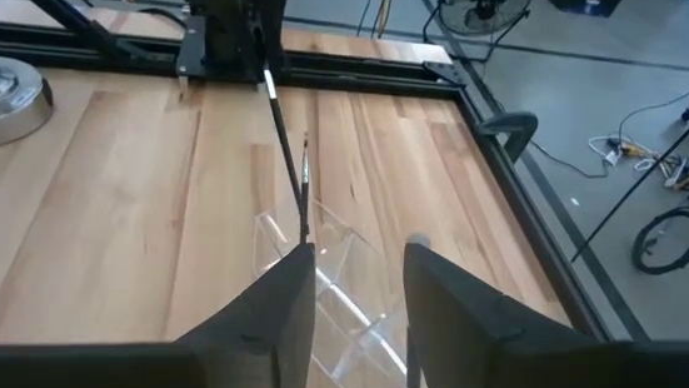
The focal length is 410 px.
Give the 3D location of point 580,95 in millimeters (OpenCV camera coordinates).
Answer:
(1508, -628, 2637)

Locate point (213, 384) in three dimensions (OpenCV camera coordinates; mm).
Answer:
(-11, 16, 34)

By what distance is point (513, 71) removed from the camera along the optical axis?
2.686 meters

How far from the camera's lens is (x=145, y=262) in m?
0.364

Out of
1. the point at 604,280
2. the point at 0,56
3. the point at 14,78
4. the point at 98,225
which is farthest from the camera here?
the point at 604,280

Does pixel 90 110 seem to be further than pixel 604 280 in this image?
No

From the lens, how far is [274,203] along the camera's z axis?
441 mm

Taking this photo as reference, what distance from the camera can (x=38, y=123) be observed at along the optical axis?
0.440m

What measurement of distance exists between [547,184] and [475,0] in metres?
1.281

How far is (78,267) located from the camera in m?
0.347

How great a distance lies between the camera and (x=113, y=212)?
39.1cm

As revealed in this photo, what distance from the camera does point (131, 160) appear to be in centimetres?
44.0

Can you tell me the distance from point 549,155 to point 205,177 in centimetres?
208.8

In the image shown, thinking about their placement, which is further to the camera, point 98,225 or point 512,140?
point 512,140

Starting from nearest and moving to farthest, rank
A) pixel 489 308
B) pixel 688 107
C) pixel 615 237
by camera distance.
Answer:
pixel 489 308 → pixel 615 237 → pixel 688 107

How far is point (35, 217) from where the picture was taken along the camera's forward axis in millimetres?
370

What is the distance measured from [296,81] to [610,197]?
1957 millimetres

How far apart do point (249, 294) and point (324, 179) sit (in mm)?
412

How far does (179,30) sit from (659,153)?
2658mm

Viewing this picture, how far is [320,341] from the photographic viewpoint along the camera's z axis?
351mm

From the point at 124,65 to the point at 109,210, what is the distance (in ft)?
0.808

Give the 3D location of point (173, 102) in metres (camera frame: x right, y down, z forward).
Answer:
(-0.225, -0.121, 0.519)

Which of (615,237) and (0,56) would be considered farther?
(615,237)
